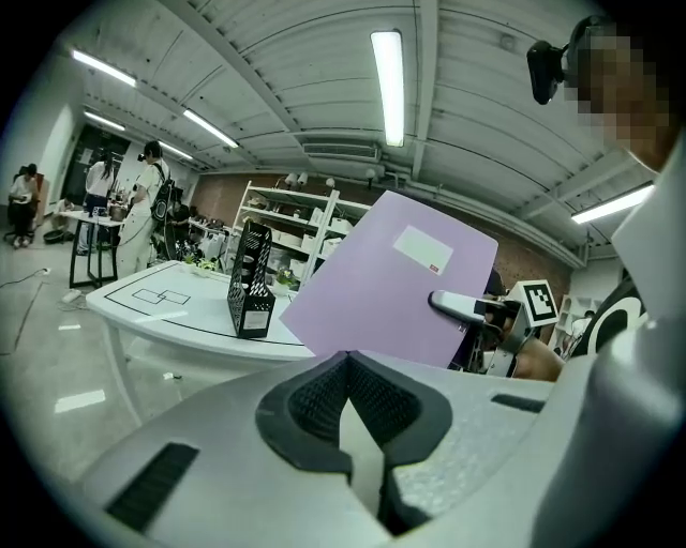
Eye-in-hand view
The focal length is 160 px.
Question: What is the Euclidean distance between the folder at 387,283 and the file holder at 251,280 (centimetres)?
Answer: Estimated: 55 cm.

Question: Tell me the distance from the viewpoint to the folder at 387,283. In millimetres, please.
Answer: Estimated at 247 mm.

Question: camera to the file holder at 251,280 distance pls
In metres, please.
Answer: 0.58 m, roughly.

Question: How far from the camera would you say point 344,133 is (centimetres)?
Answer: Depth: 193 cm.

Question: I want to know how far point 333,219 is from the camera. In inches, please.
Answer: Roughly 92 in from the viewpoint.

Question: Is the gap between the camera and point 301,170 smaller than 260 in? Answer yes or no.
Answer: Yes

